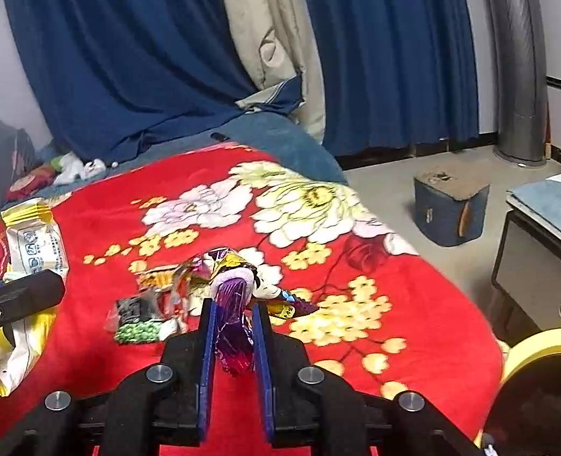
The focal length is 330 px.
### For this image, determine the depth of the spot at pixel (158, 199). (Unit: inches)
21.2 inches or so.

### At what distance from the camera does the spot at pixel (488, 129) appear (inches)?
Roughly 77.9 inches.

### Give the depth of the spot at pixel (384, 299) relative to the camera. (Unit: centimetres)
26.8 centimetres from the camera.

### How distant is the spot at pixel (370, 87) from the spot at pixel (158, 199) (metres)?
Roughly 1.598 metres.

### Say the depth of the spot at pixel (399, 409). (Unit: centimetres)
Close to 6.8 centimetres.

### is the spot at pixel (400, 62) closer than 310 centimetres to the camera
yes

